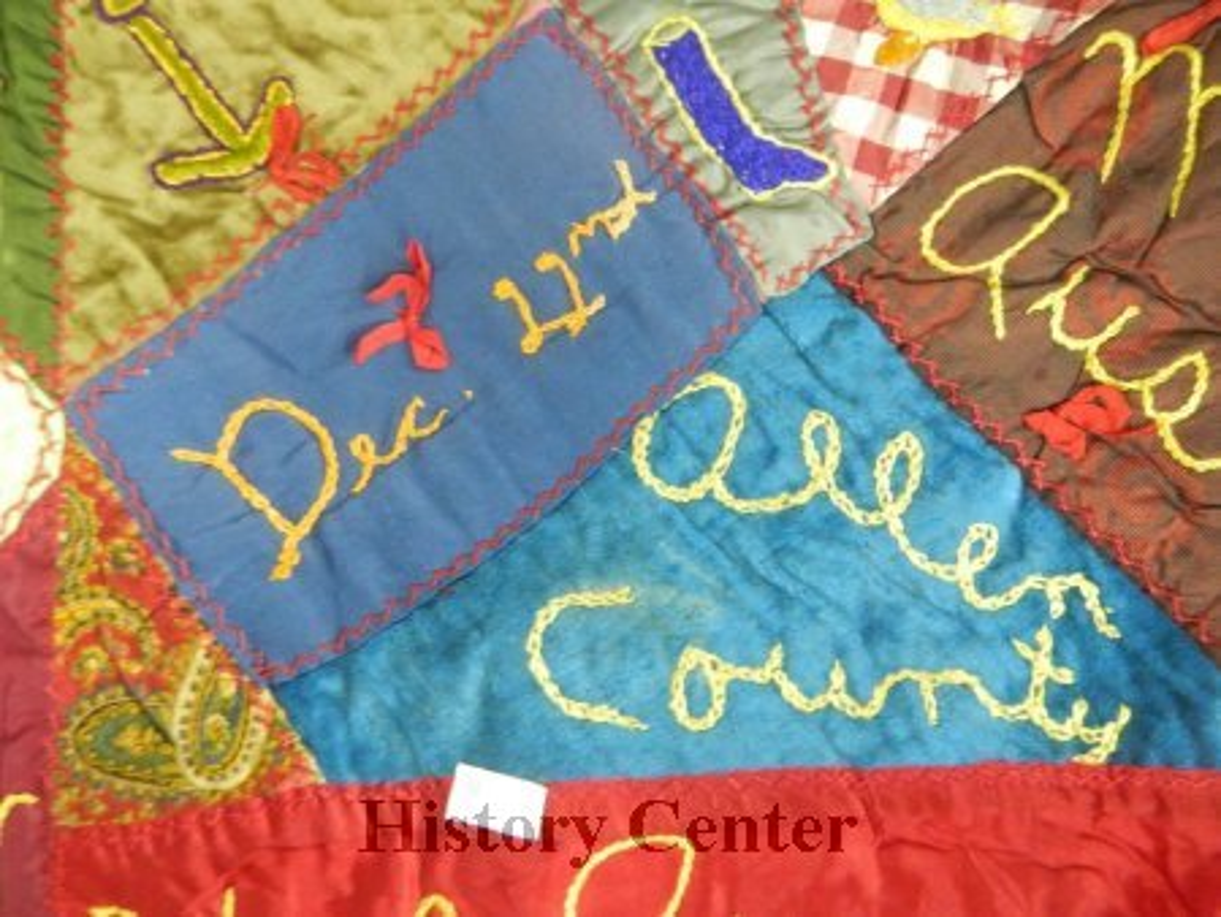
longest dimension the white paper tag located at (x=497, y=801) -> 0.021 m
What does the yellow embroidered text located at (x=837, y=687) measure lengthwise? -> 0.138 m
